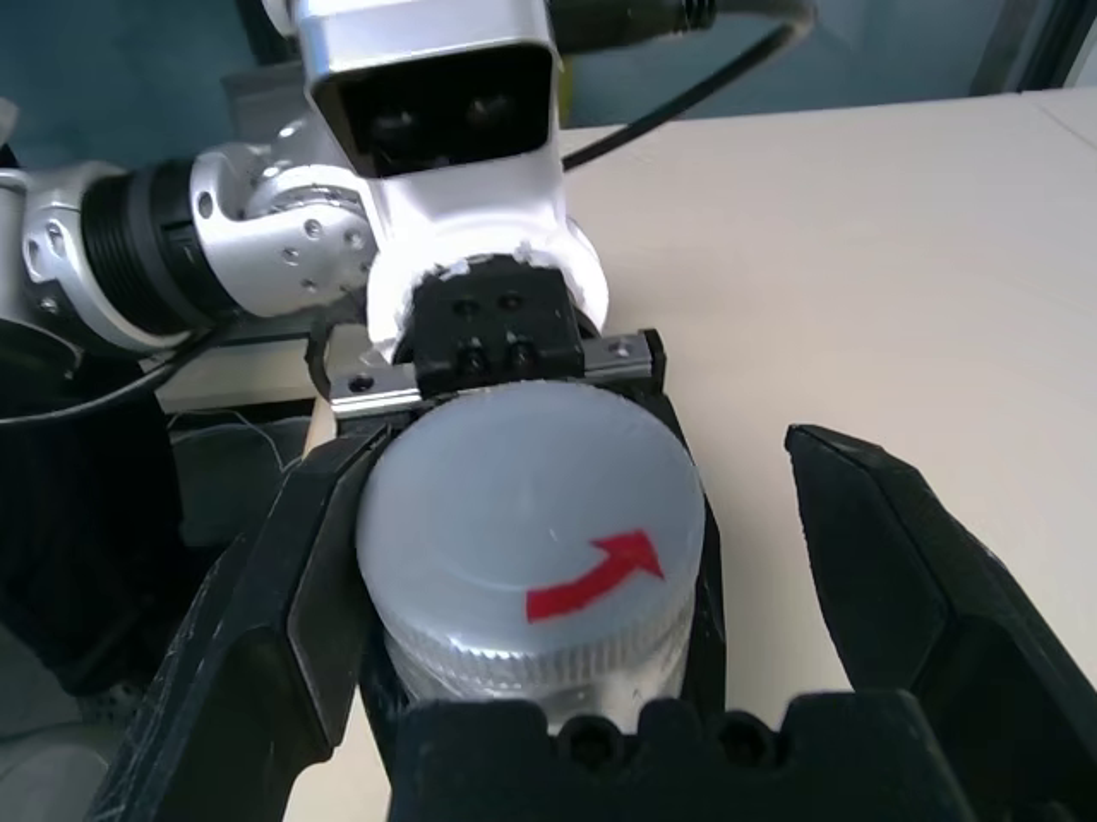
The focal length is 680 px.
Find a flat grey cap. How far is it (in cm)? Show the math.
Location: (530, 512)
Opposite edges: (359, 528), (699, 572)
Size in the image = √((699 - 359)² + (572 - 528)²) = 343 px
Actual size ≈ 5.1 cm
Depth = focal length × actual size / size in the image = 680 × 5.1 / 343 = 10.1 cm
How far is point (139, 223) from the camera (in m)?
0.202
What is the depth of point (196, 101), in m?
1.202
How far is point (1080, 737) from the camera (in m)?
0.063
